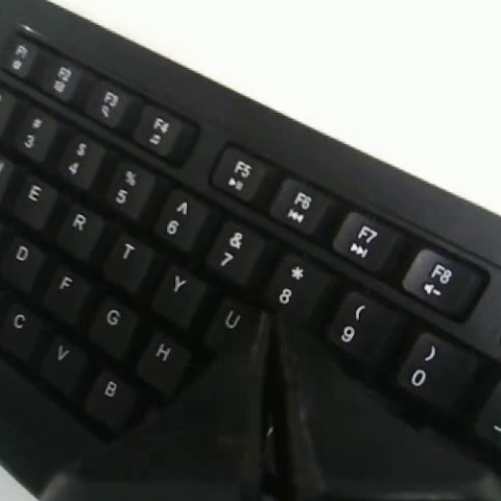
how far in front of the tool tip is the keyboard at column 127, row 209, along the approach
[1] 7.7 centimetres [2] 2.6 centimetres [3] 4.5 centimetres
[3]
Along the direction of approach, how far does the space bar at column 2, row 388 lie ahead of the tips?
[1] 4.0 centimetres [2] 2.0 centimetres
[1]
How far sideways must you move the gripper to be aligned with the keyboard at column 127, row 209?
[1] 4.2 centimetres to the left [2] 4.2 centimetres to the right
[1]
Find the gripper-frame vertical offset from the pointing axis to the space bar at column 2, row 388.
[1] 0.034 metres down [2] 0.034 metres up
[1]
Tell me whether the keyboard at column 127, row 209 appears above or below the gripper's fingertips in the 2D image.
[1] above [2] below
[1]
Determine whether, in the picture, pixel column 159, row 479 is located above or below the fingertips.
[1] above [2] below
[2]
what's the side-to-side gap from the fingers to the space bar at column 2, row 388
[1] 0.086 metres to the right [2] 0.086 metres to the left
[2]
